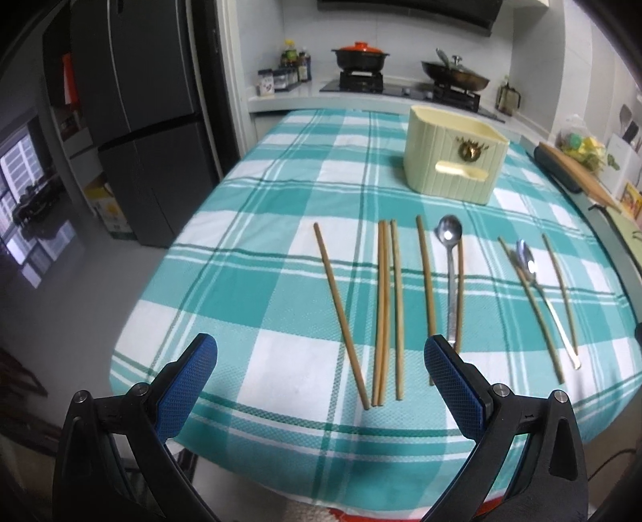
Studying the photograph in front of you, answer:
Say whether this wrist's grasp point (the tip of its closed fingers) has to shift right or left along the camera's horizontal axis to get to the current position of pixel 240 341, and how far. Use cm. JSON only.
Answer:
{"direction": "left", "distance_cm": 7.3}

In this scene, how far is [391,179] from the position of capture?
40.3 cm

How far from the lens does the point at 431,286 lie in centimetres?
24.7

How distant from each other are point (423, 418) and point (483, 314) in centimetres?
13.2

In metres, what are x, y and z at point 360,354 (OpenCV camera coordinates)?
(0.036, 0.078, 0.206)

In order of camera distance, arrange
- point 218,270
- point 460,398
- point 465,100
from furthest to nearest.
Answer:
point 465,100 → point 218,270 → point 460,398

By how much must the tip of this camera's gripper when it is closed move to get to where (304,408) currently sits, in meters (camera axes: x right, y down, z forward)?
(-0.011, 0.079, 0.044)

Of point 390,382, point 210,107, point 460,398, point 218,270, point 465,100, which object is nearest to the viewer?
point 460,398

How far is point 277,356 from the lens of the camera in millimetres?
206

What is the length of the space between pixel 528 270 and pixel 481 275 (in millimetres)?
83

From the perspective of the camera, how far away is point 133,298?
1.132 m

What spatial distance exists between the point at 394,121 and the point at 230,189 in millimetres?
559

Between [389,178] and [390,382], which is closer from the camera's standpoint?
[390,382]

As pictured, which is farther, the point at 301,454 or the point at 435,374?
the point at 301,454

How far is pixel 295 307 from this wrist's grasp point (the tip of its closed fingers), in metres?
0.114

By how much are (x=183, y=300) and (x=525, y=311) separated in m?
0.403

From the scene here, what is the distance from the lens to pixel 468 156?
0.295m

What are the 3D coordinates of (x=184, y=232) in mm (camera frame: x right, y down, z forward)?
(-199, -50, 328)

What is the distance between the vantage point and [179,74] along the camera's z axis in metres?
0.587

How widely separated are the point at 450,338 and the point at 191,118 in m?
1.024

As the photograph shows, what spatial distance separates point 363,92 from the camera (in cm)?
74.8

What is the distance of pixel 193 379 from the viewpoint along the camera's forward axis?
0.278ft

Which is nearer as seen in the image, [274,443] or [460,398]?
[460,398]

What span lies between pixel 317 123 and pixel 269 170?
320 mm

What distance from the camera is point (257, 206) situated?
35.9cm

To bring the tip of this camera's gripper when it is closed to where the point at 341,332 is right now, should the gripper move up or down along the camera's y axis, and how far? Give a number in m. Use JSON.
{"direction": "down", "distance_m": 0.027}

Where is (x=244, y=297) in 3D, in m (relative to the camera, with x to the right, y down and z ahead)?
(-0.079, 0.033, 0.251)
